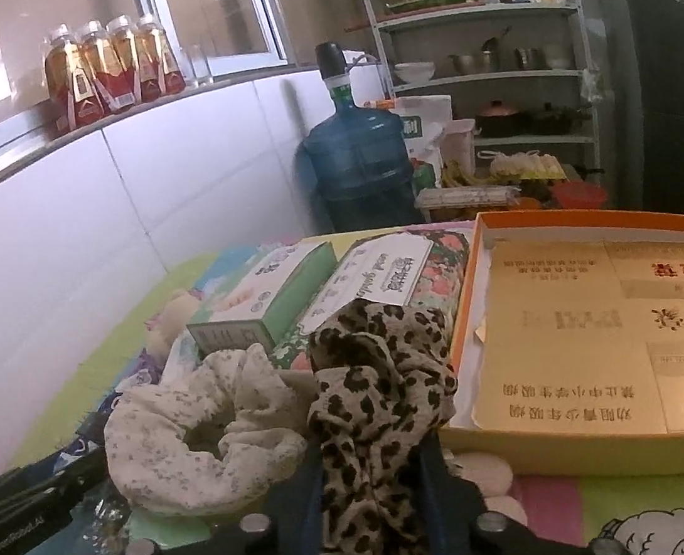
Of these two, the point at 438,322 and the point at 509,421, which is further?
the point at 509,421

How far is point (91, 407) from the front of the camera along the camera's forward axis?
0.991 feet

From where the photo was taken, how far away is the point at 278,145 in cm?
90.4

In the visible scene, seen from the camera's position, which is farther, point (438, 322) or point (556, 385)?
point (556, 385)

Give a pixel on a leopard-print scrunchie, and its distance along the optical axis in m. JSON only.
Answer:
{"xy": [379, 413], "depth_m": 0.108}

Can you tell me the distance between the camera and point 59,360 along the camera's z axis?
0.382m

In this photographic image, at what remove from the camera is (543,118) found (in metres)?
1.598

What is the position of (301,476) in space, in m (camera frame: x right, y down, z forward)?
(-0.011, 0.051, 0.090)

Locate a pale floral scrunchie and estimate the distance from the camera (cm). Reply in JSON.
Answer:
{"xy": [204, 432], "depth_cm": 17.2}

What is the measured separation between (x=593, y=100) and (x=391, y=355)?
1.867 m

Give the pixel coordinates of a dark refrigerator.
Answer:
(668, 87)

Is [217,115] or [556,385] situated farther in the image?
[217,115]

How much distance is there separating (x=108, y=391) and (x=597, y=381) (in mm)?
400

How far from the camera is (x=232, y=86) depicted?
0.747m

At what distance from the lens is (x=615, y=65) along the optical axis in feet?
4.461

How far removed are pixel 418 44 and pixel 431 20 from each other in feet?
0.831

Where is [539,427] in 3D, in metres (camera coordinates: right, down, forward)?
(0.094, 0.068, 0.154)

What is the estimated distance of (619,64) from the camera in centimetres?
130.6

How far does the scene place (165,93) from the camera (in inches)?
22.65

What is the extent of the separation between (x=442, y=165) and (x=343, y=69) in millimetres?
564
